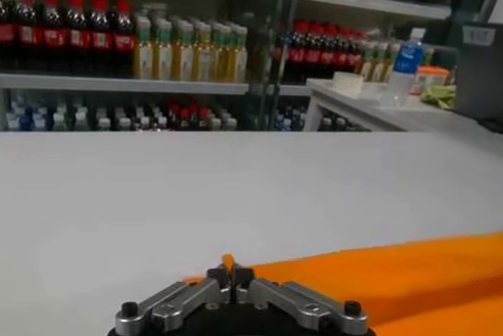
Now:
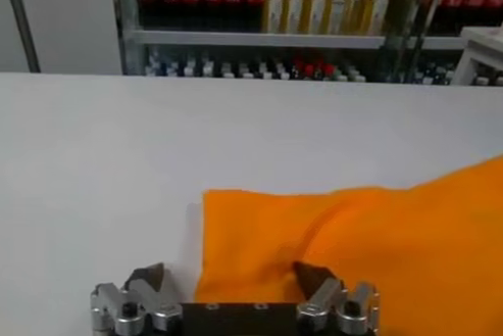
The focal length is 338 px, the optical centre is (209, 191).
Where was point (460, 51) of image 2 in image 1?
[308, 98]
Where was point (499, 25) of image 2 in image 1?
[331, 78]
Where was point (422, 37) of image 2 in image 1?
[278, 85]
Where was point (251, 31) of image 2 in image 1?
[123, 76]
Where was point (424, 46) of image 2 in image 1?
[281, 92]
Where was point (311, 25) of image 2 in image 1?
[182, 72]
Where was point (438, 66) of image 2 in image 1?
[293, 109]
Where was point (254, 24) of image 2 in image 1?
[125, 69]
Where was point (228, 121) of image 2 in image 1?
[101, 182]
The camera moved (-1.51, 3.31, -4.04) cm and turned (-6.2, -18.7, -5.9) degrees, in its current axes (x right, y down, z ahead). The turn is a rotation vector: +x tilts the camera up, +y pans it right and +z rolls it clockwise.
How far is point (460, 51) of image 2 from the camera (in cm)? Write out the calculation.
Same point in image 1: (308, 98)
Lens distortion: small
Without the rotation = (308, 98) rotated by (6.2, 18.7, 5.9) degrees = (467, 56)
Shift in x = 467 - 460 = 7 px, too small to triangulate
Estimated depth ≈ 130.8 cm
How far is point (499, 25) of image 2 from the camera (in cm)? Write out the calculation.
Same point in image 1: (331, 78)
Lens distortion: small
Without the rotation = (331, 78) rotated by (6.2, 18.7, 5.9) degrees = (506, 29)
Shift in x = 506 - 499 = 7 px, too small to triangulate
Estimated depth ≈ 117.5 cm
